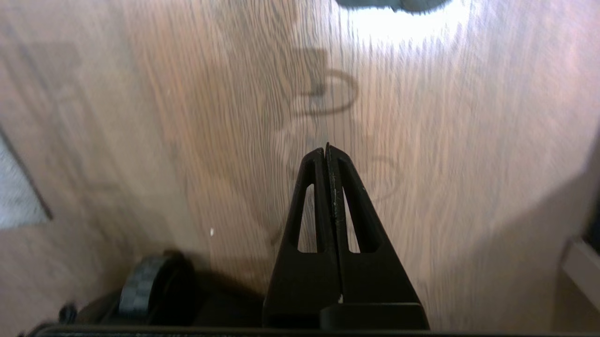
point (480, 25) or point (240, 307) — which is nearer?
point (480, 25)

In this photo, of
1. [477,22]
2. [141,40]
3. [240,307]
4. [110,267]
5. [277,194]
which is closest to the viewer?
[477,22]

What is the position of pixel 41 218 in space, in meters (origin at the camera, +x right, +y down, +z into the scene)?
(-0.469, 0.103, 0.547)

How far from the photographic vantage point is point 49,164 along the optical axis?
50.4 centimetres

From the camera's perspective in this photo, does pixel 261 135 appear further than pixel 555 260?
No

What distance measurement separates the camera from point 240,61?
39.3 cm

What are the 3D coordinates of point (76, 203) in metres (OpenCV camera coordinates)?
(-0.397, 0.073, 0.537)

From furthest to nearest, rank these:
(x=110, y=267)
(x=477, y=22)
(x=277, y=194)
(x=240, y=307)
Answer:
(x=110, y=267), (x=240, y=307), (x=277, y=194), (x=477, y=22)

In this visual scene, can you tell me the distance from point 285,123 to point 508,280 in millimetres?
482

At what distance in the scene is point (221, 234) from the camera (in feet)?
1.736

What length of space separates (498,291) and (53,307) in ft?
3.146

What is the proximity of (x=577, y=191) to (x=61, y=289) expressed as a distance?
0.996 m

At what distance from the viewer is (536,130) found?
0.393 m

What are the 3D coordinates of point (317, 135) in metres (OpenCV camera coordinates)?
(0.028, -0.040, 0.427)

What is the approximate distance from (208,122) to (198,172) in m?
0.087

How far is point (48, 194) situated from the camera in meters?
0.535

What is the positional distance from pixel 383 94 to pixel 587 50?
0.239 meters

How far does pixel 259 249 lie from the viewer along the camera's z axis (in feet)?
1.755

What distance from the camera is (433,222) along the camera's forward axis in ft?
1.552

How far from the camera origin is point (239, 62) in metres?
0.394

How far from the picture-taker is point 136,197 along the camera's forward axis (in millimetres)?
514

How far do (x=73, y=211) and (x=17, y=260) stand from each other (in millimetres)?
236

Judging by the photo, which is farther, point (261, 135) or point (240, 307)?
point (240, 307)
